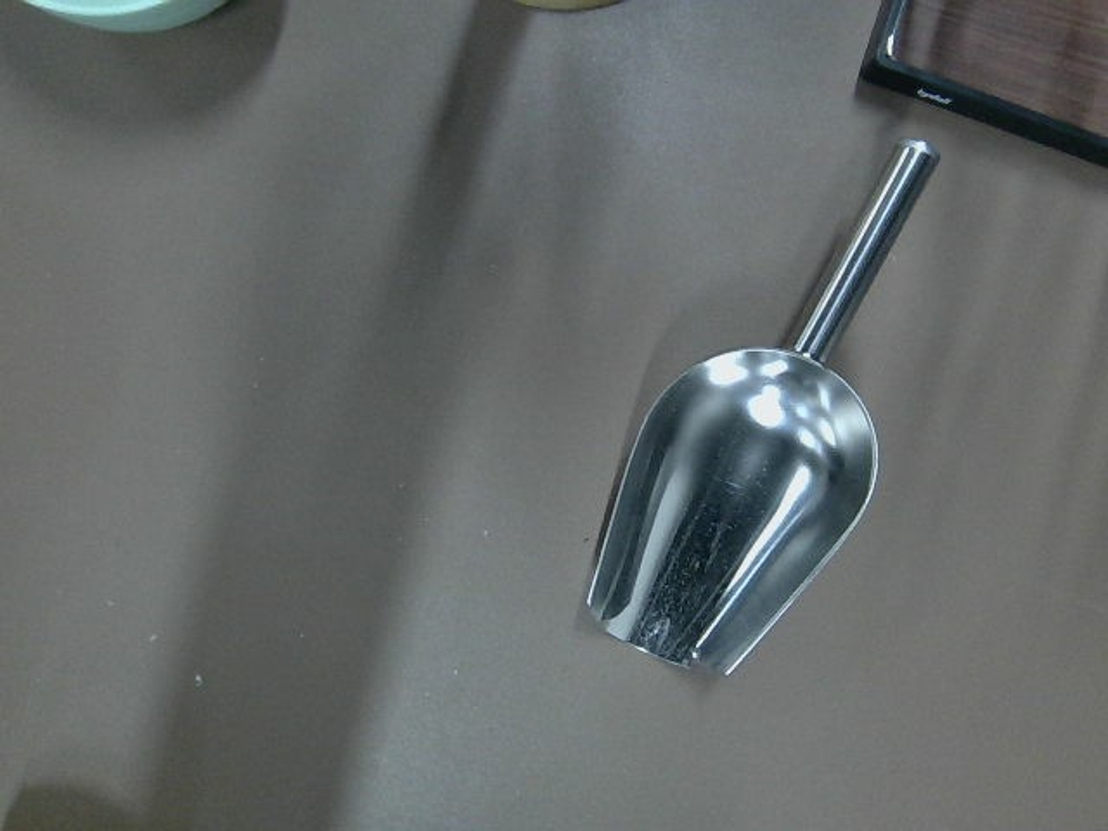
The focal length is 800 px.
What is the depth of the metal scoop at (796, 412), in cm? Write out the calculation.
Physical size ~ 7.9 cm
Opposite edges: (725, 353), (875, 477)
Size in the image = sqrt((875 - 725)**2 + (477 - 353)**2) = 195 px
Distance from the camera = focal length * physical size / size in the image = 800 * 7.9 / 195 = 32.4 cm
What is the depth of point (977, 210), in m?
0.369
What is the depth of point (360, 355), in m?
0.356
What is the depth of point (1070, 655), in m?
0.372
